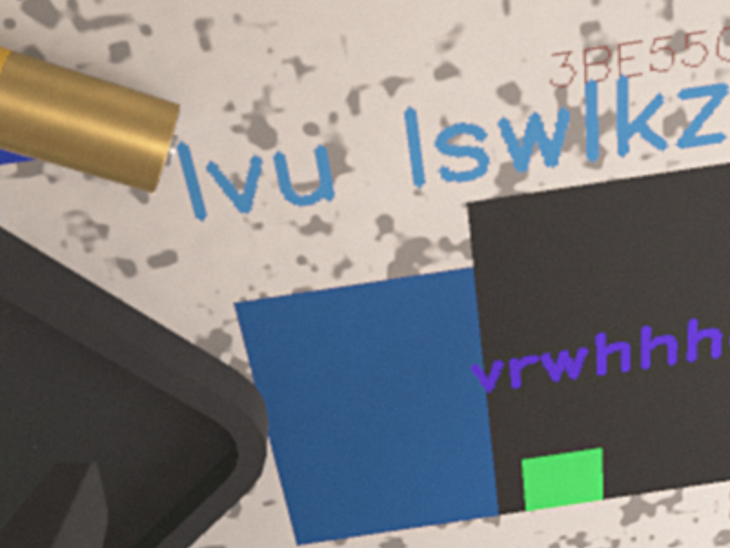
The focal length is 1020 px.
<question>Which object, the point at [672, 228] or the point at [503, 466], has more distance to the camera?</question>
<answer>the point at [503, 466]</answer>
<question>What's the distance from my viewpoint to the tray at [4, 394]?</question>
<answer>about 23.8 cm</answer>
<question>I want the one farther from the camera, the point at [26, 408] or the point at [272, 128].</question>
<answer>the point at [26, 408]</answer>
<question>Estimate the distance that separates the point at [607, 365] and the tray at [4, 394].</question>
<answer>about 14.3 cm</answer>
